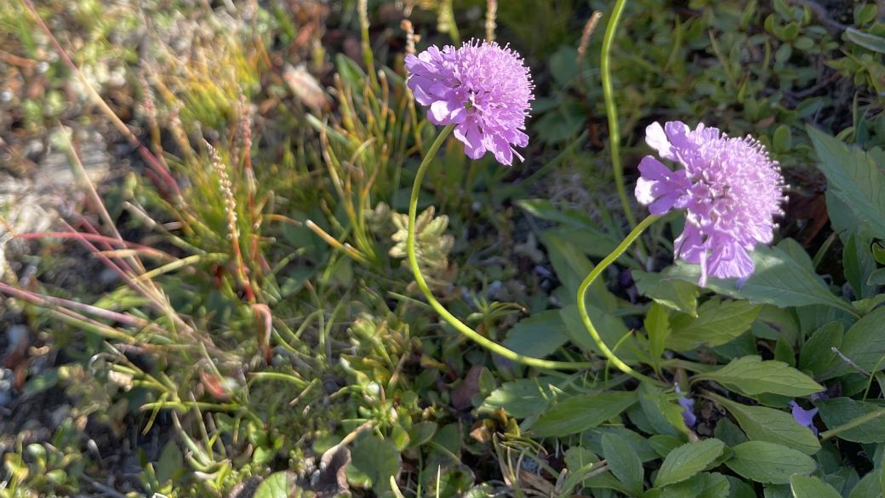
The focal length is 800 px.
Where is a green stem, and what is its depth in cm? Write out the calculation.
Location: (440, 306)
Opposite edges: (412, 186), (528, 365)
Apparent span = √((528 − 412)² + (365 − 186)²) = 213 px
Real span ≈ 5.3 cm
Depth = focal length × real span ÷ apparent span = 800 × 5.3 ÷ 213 = 19.9 cm
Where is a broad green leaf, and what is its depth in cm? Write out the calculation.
Location: (768, 281)
Opposite edges: (672, 268), (849, 306)
Apparent span = √((849 − 672)² + (306 − 268)²) = 181 px
Real span ≈ 4.8 cm
Depth = focal length × real span ÷ apparent span = 800 × 4.8 ÷ 181 = 21.2 cm
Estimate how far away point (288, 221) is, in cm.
26.9
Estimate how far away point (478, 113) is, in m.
0.18
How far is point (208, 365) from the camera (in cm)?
23.6
